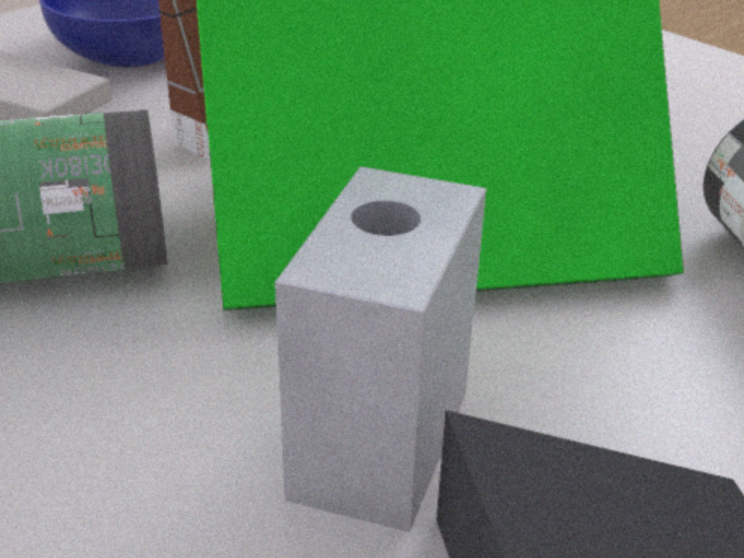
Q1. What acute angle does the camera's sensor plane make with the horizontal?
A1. 57 deg

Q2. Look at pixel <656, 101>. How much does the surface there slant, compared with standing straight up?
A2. 39 deg

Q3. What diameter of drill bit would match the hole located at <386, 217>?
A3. 18 millimetres

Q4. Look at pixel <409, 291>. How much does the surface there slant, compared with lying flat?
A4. 0 deg

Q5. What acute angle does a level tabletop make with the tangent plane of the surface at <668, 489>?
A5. 24 deg

